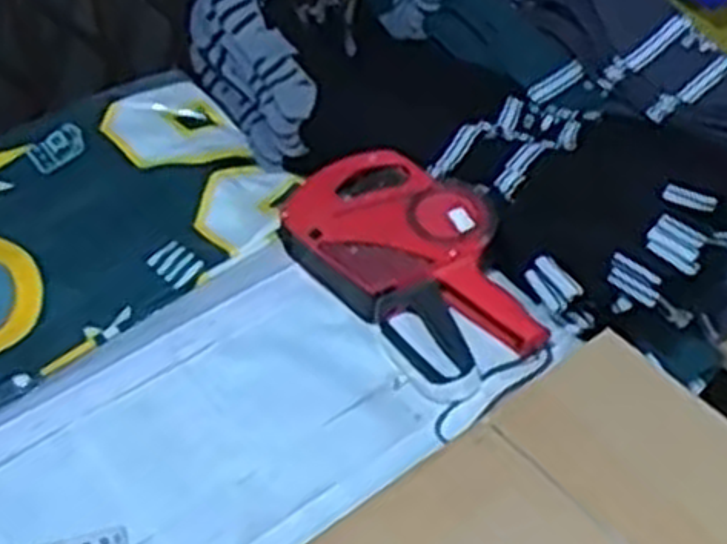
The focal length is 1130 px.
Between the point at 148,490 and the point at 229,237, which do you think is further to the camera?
the point at 229,237

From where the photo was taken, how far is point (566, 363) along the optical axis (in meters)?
0.824

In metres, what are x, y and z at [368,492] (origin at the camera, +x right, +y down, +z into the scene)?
(0.003, 0.154, 0.784)

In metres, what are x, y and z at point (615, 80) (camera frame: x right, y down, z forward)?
(0.244, -0.185, 1.123)

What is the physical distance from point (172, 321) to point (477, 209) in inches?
10.07

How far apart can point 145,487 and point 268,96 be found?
40.2 centimetres

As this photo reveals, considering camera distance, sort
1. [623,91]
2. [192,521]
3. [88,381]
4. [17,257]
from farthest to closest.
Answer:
[623,91] → [17,257] → [88,381] → [192,521]

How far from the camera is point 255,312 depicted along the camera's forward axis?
34.63 inches

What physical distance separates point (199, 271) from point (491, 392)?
0.270 metres

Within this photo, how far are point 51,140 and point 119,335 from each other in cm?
24.8

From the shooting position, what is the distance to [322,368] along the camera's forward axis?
84.5cm

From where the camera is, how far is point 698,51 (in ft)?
3.738

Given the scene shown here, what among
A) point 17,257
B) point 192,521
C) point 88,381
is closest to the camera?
point 192,521

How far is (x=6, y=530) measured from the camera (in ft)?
2.455

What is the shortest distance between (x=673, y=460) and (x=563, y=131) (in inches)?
15.90

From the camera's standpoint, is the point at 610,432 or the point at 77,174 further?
the point at 77,174

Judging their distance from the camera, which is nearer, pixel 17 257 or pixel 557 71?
pixel 17 257

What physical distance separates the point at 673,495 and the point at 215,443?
1.045ft

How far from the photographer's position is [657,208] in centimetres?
90.9

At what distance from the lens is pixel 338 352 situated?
0.853 metres

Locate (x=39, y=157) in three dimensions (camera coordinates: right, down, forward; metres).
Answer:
(-0.297, -0.105, 1.036)

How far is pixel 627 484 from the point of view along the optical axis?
2.456 feet

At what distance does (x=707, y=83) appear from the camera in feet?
3.671
